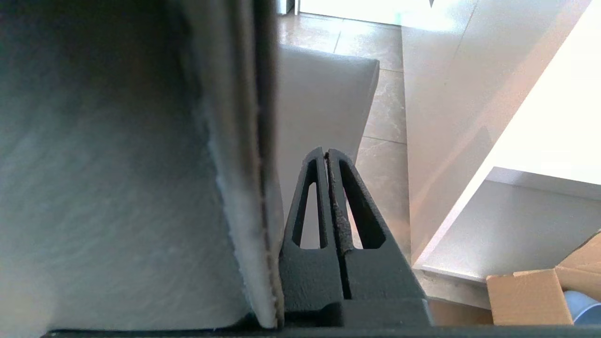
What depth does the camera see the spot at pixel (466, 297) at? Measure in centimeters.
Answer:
~73.7 centimeters
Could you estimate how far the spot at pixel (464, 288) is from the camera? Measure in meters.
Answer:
~0.751 meters
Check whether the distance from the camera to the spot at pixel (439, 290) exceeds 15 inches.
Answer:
yes
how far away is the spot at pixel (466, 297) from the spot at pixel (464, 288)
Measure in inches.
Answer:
~0.9 inches
